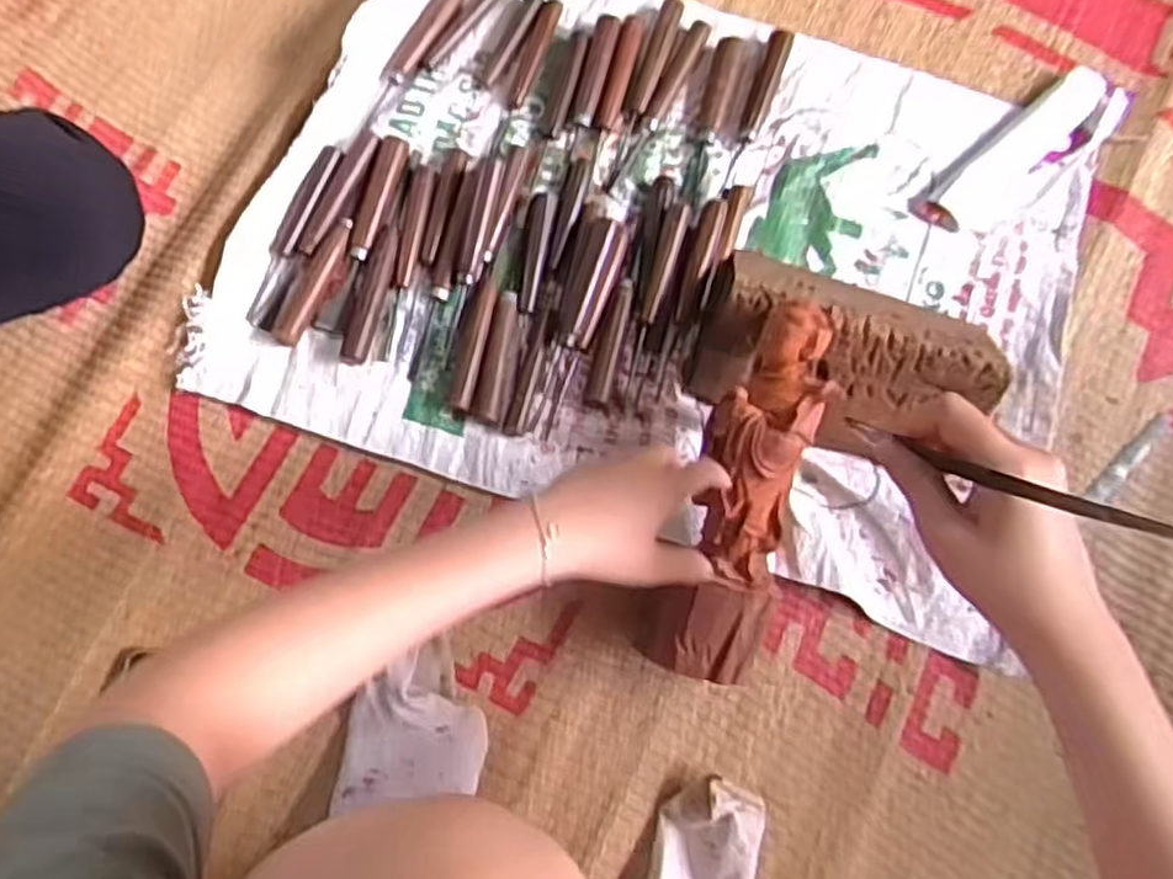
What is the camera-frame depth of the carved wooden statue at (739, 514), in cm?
58.8
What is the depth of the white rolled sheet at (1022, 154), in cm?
72.7
